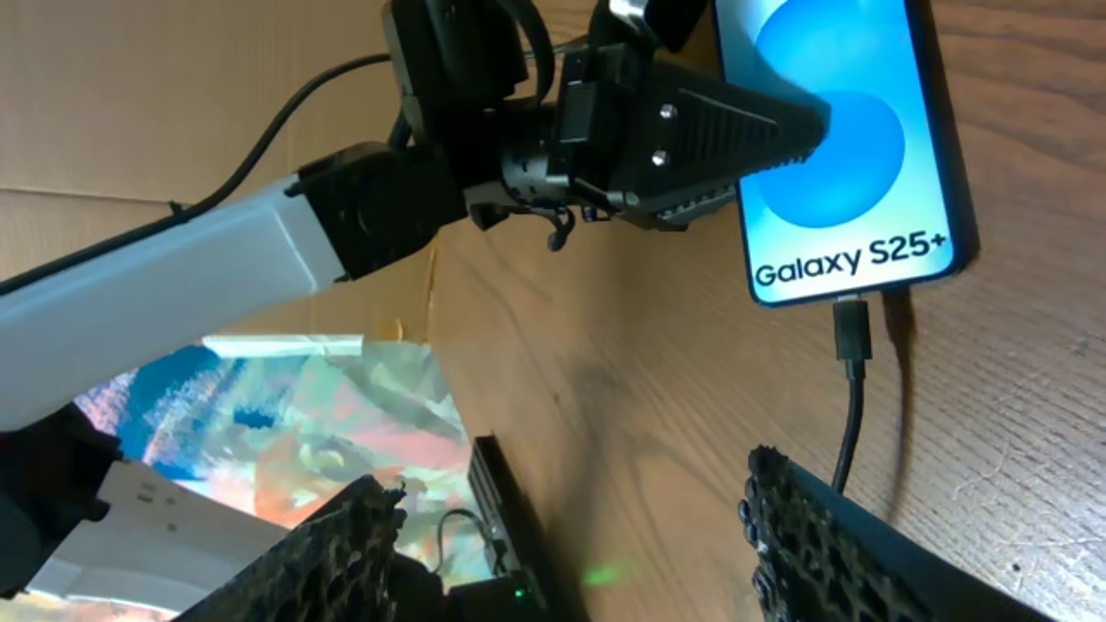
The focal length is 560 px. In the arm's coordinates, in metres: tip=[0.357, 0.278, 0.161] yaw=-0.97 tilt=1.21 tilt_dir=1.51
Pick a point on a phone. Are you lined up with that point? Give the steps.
Phone: at (858, 216)
Going straight down, the gripper lands at: (1064, 473)
Error right in the image ≈ -0.044 m
Error up in the image ≈ 0.091 m
Image right, in the arm's axes = (cos(yaw), sin(yaw)) = (cos(-0.97), sin(-0.97)) = (0.565, -0.825)
Image up, in the arm's axes = (-sin(yaw), cos(yaw)) = (0.825, 0.565)
Move = error right · image right + error up · image up = -0.044 · (0.565, -0.825) + 0.091 · (0.825, 0.565) = (0.050, 0.088) m
Target = tip + move = (0.357, 0.278) + (0.050, 0.088) = (0.407, 0.366) m
Length of the move = √(0.050² + 0.088²) = 0.101 m
Lined up (within 0.02 m)? 0.101 ≥ 0.02, so no
